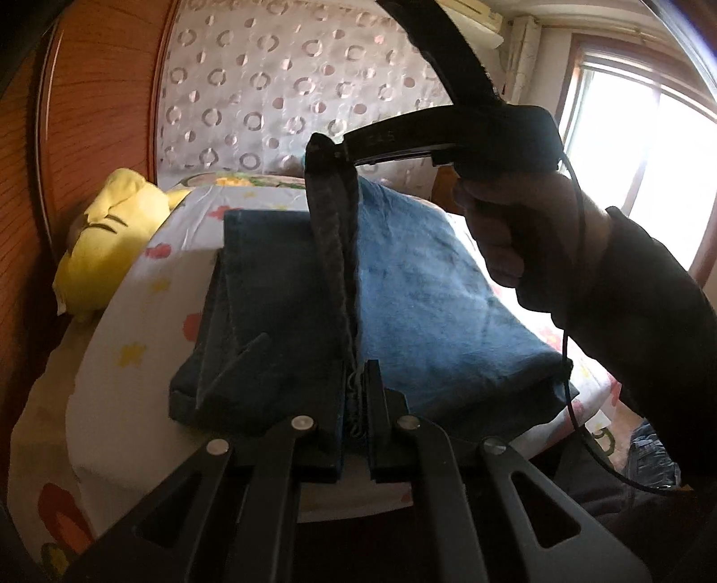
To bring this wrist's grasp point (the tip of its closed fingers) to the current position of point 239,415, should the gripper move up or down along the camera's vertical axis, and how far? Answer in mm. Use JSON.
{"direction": "down", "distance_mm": 23}

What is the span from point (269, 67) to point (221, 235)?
1.875 m

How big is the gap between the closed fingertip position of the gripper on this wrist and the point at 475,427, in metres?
0.089

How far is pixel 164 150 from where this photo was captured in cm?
146.4

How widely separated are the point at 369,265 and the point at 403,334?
0.066m

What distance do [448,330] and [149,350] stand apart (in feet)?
0.760

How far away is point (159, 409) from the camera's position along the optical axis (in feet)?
0.426

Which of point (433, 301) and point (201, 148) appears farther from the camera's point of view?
point (201, 148)

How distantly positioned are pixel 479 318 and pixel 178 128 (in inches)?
87.03

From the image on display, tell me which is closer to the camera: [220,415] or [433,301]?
[220,415]

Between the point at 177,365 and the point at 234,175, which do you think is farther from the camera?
the point at 234,175

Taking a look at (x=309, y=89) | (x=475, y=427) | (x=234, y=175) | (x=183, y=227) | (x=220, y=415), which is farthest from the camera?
(x=309, y=89)

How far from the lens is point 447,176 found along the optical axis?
2064mm

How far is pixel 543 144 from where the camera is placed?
0.306ft

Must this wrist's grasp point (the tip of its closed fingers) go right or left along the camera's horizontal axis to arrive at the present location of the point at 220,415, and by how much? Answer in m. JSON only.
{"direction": "left", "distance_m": 0.067}

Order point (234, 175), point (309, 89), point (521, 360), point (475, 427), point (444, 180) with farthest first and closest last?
point (444, 180) → point (309, 89) → point (234, 175) → point (521, 360) → point (475, 427)

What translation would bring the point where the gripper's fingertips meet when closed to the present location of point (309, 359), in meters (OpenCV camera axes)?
(-0.026, 0.001, 0.023)

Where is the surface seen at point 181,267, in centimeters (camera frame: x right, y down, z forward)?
(-17.4, -3.0, 23.5)

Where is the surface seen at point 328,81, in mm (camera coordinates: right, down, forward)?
(-194, -1541, 1510)

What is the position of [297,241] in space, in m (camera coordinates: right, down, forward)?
(-0.051, -0.049, 0.234)

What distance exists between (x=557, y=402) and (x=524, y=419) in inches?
1.29

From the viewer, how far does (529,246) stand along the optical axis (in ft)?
0.452

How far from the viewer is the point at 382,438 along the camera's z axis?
0.242 ft

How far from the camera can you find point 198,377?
13.0 centimetres

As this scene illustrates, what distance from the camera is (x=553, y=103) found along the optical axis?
126.5 centimetres

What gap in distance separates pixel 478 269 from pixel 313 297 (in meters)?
0.199

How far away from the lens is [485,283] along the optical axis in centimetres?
28.5
